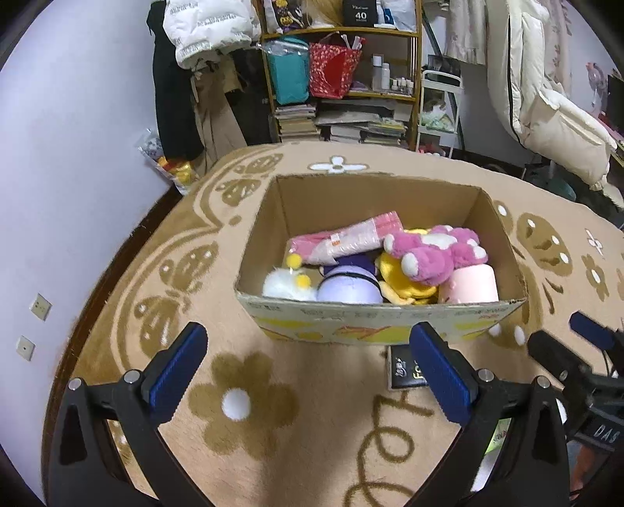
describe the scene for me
An open cardboard box holding soft toys and a few pink items sits on a tan, flower-patterned blanket or rug. Black gripper jaws with blue pads reach in from the bottom, and part of another black robot arm shows at right. Behind are a cluttered shelf, hanging clothes and a cream puffy jacket.
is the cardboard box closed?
No, it's open at the top.
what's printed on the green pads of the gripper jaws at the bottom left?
Pads are blue, no print visible
Do you think the open cardboard box at (374, 319) or the black tissue pack at (405, 369) is closer to the camera? Tell me briefly.
I'd say the open cardboard box.
So how far away from us is the pink plush at (433, 249) in this picture? Tell me briefly.
It's roughly 19.7 cm from the lens.
